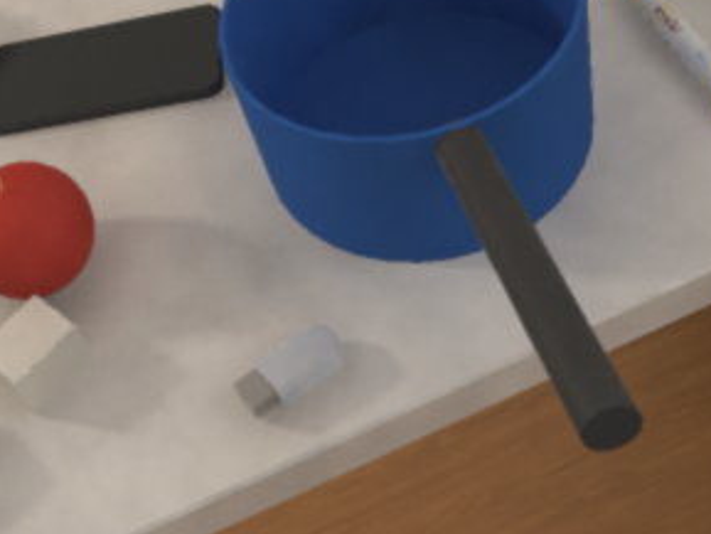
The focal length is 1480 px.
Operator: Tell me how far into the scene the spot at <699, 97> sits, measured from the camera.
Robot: Approx. 75.4 cm.
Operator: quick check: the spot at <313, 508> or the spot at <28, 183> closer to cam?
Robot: The spot at <28, 183>.
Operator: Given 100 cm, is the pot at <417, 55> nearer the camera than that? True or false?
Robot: True.
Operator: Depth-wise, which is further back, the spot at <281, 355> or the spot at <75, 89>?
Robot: The spot at <75, 89>.
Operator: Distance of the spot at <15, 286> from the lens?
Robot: Approx. 71.5 cm.
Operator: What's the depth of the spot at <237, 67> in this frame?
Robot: Approx. 72.2 cm.
